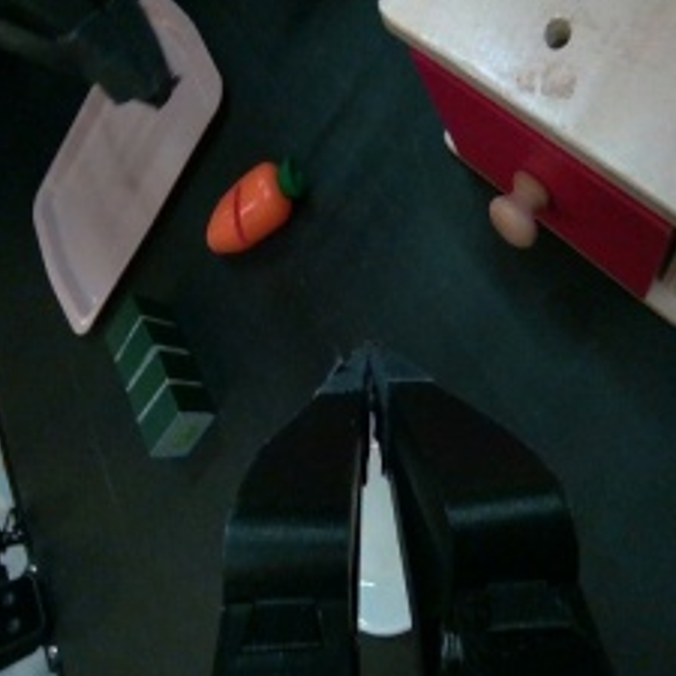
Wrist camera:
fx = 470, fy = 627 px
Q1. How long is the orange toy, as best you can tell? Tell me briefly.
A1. Roughly 7.5 cm at its longest.

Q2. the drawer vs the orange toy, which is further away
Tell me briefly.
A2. Looks like the orange toy.

